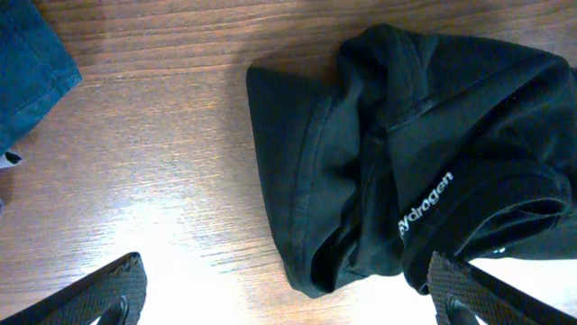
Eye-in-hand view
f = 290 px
- With the gripper at the image centre, which of its sides is less likely to bump the black garment at (x=417, y=158), right or left?
- Left.
- If the hand sits mid-frame, which side of it, right or left, has more room to spare because of the fabric at (x=39, y=71)?
- Right.
